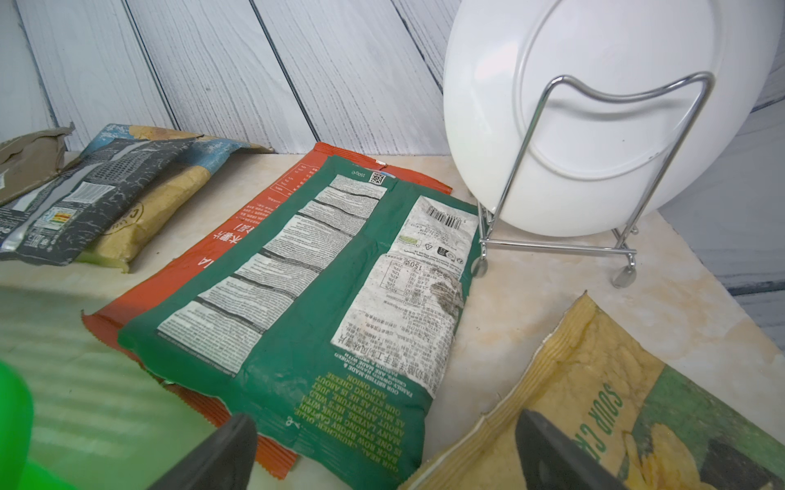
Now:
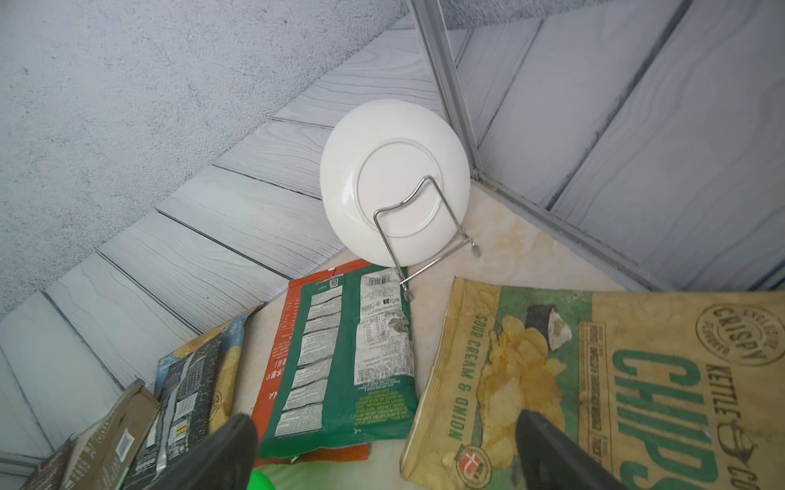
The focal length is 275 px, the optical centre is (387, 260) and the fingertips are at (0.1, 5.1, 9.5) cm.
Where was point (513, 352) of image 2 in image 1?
out of view
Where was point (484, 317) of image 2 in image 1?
[617, 398]
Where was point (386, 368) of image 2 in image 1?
[399, 354]
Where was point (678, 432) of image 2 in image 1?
out of view
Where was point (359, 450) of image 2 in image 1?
[276, 454]
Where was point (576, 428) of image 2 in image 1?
out of view
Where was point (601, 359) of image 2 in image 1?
out of view
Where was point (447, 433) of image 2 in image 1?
out of view
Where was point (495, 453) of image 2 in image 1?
out of view
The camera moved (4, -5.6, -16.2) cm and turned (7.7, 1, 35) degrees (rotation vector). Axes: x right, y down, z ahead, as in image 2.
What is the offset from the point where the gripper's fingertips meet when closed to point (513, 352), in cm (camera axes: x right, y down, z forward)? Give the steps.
Match in image 1: out of view, so can't triangulate
Depth by eye ≈ 27.9 cm
Right of the camera ≈ 12.8 cm
Down from the camera ≈ 8.7 cm
Offset = (right, down, depth) - fingertips = (12.8, 8.7, 27.9) - (0.1, 5.1, 9.5) = (12.7, 3.6, 18.4) cm
Between the fingers? no
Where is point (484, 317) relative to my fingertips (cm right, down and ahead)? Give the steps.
Match in image 1: (617, 398)
Lens distortion: small
With the camera's turn undone = (617, 398) rotated by (-7.7, -1, -35) degrees = (667, 277)
Parallax in x = 667 - 484 = 183 px
Pixels from centre = 667 - 387 = 280 px
Depth = (focal length * move right - pixels from centre * move ahead) / parallax = (275 * 4 - 280 * (-16.2)) / 183 = (1100 - (-4536)) / 183 = 5636 / 183 = 30.8 cm
Right of the camera ≈ 10.9 cm
Down from the camera ≈ 6.0 cm
Offset = (right, down, depth) - fingertips = (10.9, 6.0, 30.8) - (0.1, 5.1, 9.5) = (10.8, 0.9, 21.3) cm
Between the fingers? no
